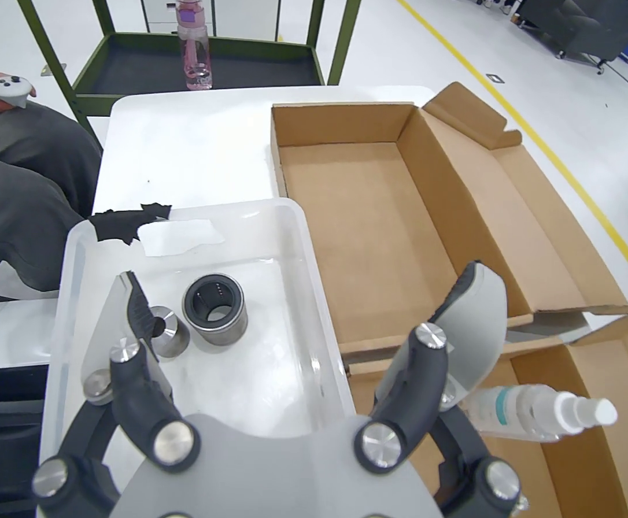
Which is nearer in depth, the point at [553, 517] or the point at [25, 124]?
Answer:
point at [553, 517]
Work out how far the point at [235, 180] is from the camera's viewpoint. [inches] Leave out the unit.
Answer:
15.0
Compute the norm of the vector from the point at [25, 124] to the point at [233, 5]. [inches] Leave out the unit.
Answer:
60.9
What's the depth of the point at [158, 65] in this frame (inches)? Leave out the unit.
Answer:
30.4
Check whether the point at [233, 5] lies at a greater depth than the point at [452, 36]. (Y/N)
Answer:
N
Camera distance of the point at [49, 301] (inches)? Leave out the unit.
Answer:
19.4
Please estimate how far the point at [553, 517] lies from the point at [158, 65]. [inches] Leave out the unit.
Answer:
48.0
